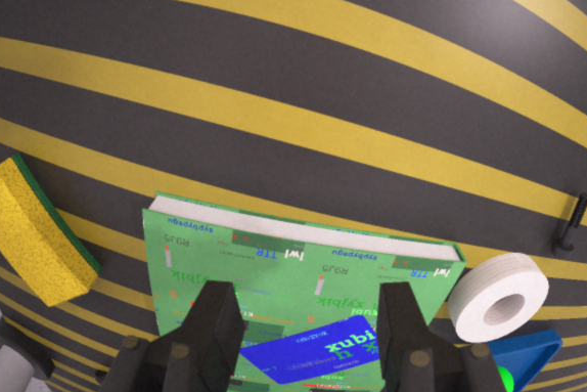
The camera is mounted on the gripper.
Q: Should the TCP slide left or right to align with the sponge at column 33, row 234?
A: It's left for the sponge at column 33, row 234.
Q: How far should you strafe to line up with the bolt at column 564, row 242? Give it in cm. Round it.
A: 16 cm to the right, more or less.
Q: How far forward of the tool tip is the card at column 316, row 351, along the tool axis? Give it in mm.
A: 53 mm or so.
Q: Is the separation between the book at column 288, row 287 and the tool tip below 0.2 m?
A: Yes.
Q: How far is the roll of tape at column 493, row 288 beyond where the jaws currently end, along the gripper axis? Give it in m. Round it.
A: 0.06 m along the approach axis.
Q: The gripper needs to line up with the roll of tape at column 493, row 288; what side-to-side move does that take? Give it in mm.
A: It's 103 mm to the right.
